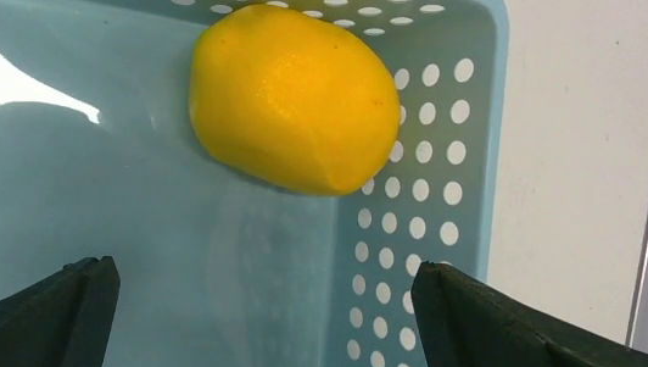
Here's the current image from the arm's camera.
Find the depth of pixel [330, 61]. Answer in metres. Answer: About 0.173 m.
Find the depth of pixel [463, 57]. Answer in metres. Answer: About 0.198 m.
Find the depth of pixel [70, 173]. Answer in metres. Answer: About 0.186 m.
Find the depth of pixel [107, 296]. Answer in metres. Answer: About 0.137 m.
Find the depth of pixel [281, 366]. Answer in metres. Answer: About 0.242 m.
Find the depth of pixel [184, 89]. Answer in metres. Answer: About 0.207 m.
